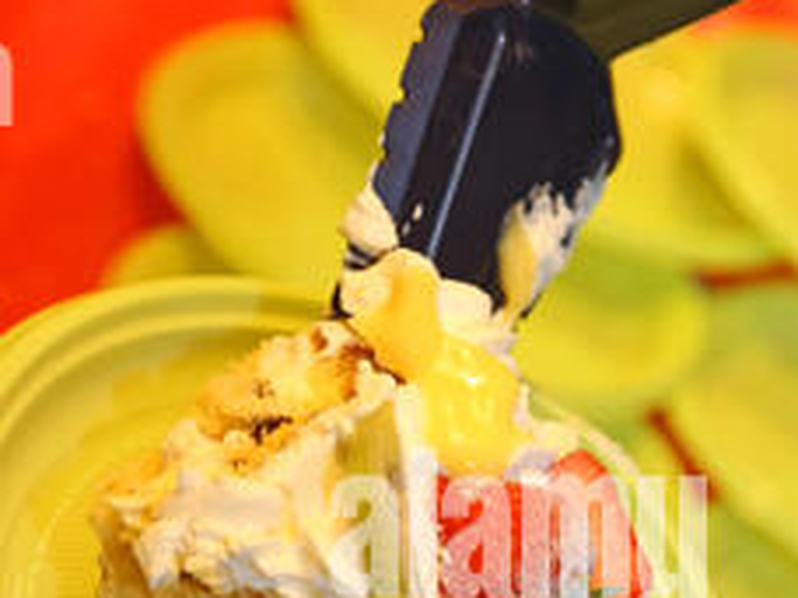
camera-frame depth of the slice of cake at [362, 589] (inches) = 19.3
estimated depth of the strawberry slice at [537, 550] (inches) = 19.3
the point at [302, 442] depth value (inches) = 19.6
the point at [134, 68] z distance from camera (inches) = 28.9
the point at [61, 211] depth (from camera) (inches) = 26.7
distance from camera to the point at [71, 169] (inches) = 27.3
